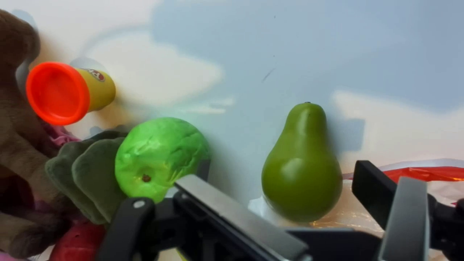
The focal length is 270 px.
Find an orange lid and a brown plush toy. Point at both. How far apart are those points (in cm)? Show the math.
Orange lid: at (59, 93), depth: about 22.0 cm
Brown plush toy: at (16, 137), depth: about 23.1 cm
Offset across the image: about 5.8 cm
Depth offset = 23.1 - 22.0 = 1.1 cm
Total distance = sqrt(offset across the image^2 + depth offset^2) = sqrt(5.8^2 + 1.1^2) = 5.9 cm
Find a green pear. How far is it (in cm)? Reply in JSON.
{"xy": [302, 170], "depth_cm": 19.4}
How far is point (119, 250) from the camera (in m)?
0.078
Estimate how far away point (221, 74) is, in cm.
24.6
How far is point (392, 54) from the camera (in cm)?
22.0
